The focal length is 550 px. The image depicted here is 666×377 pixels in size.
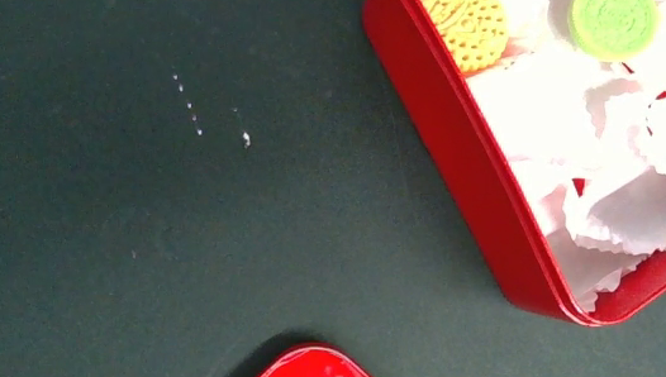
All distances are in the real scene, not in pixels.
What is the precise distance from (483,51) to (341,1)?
0.07 meters

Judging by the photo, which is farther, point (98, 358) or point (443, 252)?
point (443, 252)

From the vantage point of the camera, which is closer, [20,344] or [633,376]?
[20,344]

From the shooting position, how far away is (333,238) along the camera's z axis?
25.5 centimetres

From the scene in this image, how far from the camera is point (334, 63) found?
26.3cm

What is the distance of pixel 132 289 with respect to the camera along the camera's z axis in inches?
9.56

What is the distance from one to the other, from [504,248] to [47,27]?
0.22 meters

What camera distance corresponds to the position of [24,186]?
0.795 ft

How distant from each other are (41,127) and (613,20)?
26.3 cm

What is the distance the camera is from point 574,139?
25.4 centimetres

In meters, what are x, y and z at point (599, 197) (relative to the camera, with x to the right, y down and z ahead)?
(0.132, 0.005, 0.259)

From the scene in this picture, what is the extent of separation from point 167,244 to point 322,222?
0.07 metres

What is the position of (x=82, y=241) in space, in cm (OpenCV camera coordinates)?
(-10.2, 2.2, 24.3)

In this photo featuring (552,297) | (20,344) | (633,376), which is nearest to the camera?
(552,297)

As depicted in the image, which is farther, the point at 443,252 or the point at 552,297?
the point at 443,252

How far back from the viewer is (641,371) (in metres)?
0.27

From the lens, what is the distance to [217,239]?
249mm

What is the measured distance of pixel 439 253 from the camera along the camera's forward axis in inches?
10.24

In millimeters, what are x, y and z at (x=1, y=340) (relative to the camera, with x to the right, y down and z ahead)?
(-130, 61, 235)

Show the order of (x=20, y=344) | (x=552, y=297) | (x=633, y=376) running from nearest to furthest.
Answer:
(x=552, y=297) → (x=20, y=344) → (x=633, y=376)

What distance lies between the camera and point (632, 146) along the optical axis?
26.2 centimetres

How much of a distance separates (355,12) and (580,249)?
0.518 ft

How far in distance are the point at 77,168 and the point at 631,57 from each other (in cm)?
25.8
